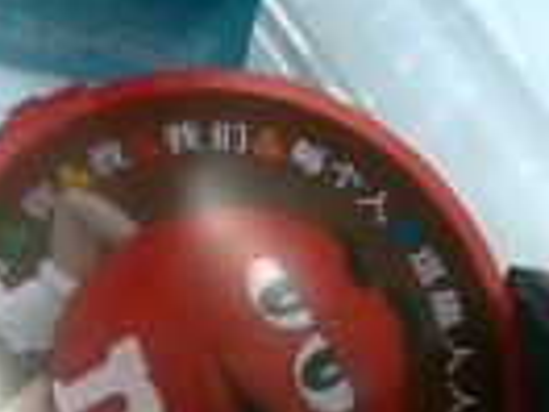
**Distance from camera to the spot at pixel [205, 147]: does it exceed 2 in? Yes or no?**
Yes

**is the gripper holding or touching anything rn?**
Can't tell for sure; a dark shape at the right edge is close to the rim of the round item, but no clear grip is visible.

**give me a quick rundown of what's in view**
A round, red-rimmed item fills most of the frame, printed with a red cartoon candy face and a ring of Chinese characters and colourful ampersands on brown. Part of a teal item shows at the top left and a dark shape at the right edge. The background is pale and shiny, and the image is blurry.

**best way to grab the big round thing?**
By its outer rim, gently, keeping it level.

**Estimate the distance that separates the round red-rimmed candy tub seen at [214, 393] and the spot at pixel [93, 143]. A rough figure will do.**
Just about 1 in.

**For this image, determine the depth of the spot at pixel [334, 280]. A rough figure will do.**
I'd say 3 in.

